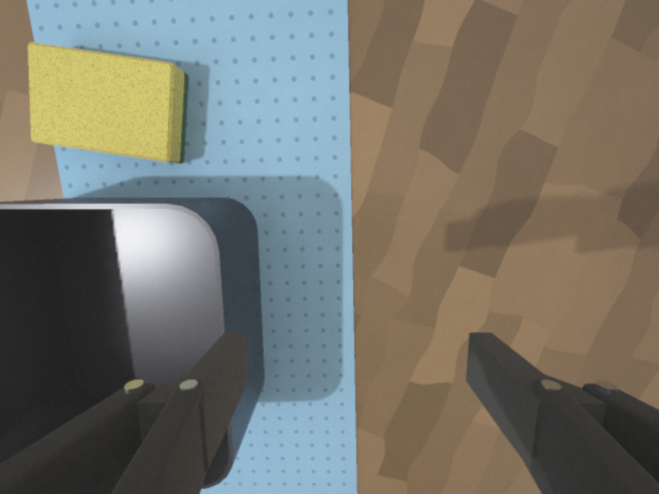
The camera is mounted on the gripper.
Question: The sponge @ (107,103) sideways from the fingers: how far? Answer in cm. Round it. Digits only. Count right as positive.
Answer: -17

Question: For the tool to point directly at the spot at pixel (495,483), does it move up or down in the camera picture?
Answer: down

Question: Check the wrist cam and decide if the hand goes up or down to aim at the sponge @ (107,103).
Answer: up

